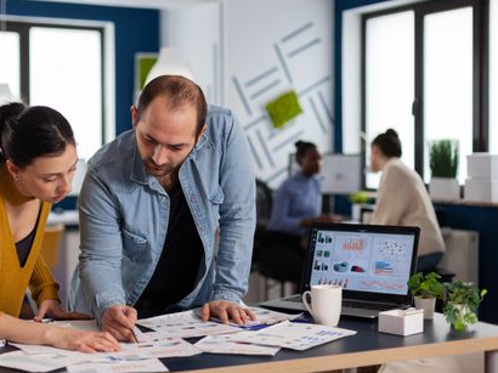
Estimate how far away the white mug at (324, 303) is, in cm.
228.1
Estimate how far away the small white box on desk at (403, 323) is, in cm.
220.9
